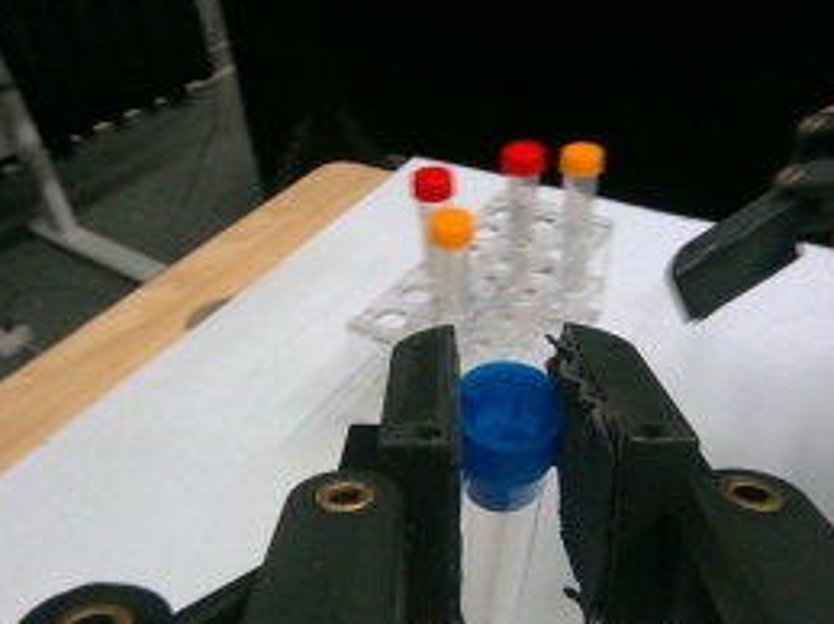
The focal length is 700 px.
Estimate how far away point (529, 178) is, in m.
0.37
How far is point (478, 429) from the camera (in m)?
0.09
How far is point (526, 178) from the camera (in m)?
0.36
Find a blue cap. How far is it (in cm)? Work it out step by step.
Pixel: (510, 397)
Edges: (511, 361), (511, 509)
Size in the image = 509 - 361 = 148 px
True size ≈ 2.1 cm
Distance = focal length · true size / size in the image = 700 · 2.1 / 148 = 9.9 cm
